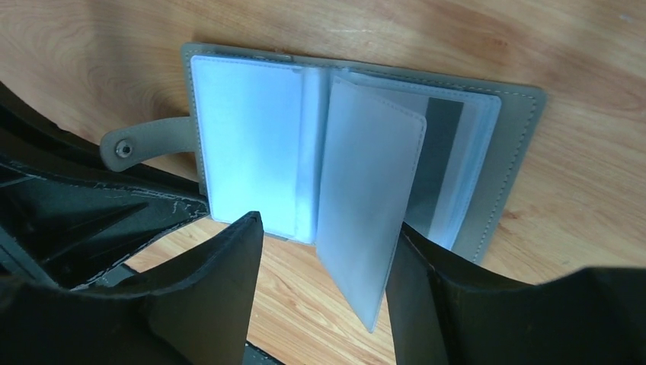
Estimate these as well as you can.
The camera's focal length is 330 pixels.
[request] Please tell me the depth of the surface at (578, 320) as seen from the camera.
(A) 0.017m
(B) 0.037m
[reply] B
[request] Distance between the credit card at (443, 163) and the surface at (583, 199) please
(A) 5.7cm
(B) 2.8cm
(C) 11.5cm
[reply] A
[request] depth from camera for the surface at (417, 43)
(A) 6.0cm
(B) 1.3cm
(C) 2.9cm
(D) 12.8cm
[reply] D
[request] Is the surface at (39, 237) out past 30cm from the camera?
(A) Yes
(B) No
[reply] B
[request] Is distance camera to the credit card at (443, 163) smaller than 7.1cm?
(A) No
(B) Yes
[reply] A
